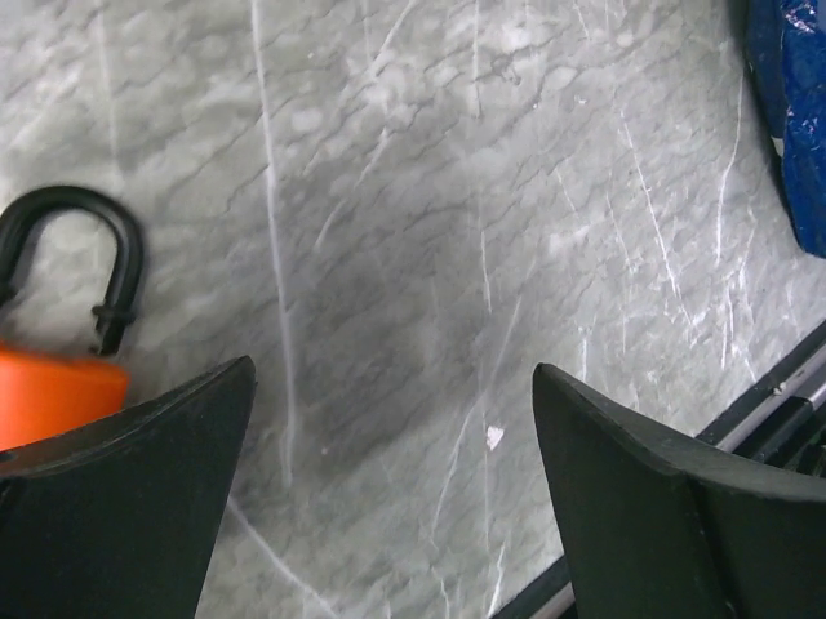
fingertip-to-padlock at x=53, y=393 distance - 8.4 cm.
